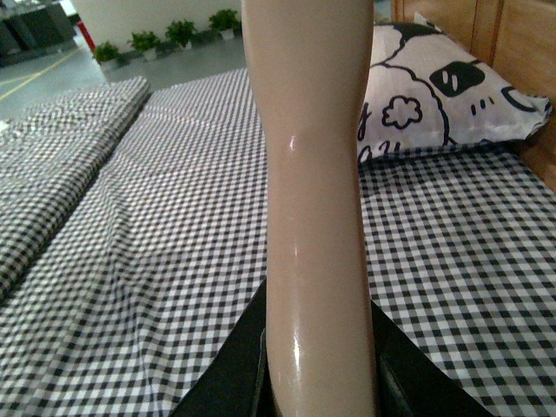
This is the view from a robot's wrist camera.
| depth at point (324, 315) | 2.8 inches |
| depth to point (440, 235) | 21.0 inches |
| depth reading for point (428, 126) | 24.0 inches |
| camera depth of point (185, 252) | 26.0 inches |
